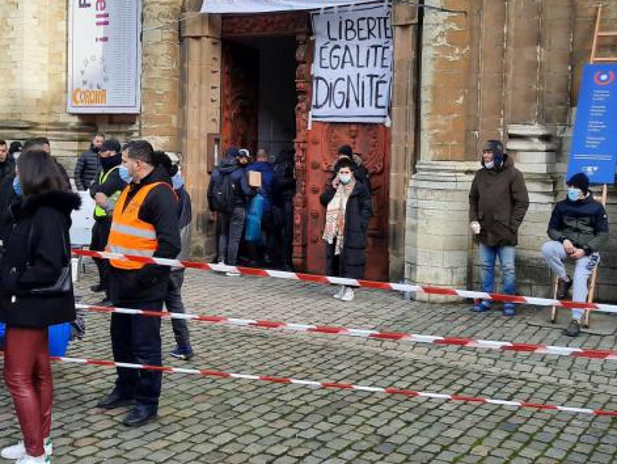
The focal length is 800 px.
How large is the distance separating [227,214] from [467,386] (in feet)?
18.8

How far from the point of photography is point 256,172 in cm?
1130

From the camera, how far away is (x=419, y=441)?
5.41 meters

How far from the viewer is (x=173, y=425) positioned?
18.0ft

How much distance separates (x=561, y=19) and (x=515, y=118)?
4.64 ft

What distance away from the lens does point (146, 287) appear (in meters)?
5.37

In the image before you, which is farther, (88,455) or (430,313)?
(430,313)

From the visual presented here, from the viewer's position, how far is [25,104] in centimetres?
1434

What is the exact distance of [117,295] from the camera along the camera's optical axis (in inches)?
214

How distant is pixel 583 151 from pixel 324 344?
444 cm

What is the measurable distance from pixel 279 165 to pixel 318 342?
5.55m

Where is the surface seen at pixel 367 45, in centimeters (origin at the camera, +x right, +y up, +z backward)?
(84, 267, -1133)

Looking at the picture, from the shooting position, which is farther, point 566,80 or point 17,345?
point 566,80

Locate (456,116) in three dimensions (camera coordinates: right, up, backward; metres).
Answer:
(1.87, 1.47, -10.15)

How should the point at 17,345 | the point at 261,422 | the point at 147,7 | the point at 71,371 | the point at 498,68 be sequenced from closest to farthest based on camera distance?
the point at 17,345, the point at 261,422, the point at 71,371, the point at 498,68, the point at 147,7

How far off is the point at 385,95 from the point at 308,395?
6.01 m

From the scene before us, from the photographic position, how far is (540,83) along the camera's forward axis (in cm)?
1050

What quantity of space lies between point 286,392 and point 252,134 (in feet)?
27.2

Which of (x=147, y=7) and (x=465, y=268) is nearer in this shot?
(x=465, y=268)

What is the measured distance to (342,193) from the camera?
10.1 metres

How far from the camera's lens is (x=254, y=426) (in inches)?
218

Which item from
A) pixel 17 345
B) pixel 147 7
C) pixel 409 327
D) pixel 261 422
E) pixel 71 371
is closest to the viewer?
pixel 17 345

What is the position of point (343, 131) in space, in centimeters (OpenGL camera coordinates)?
(52, 148, -1176)
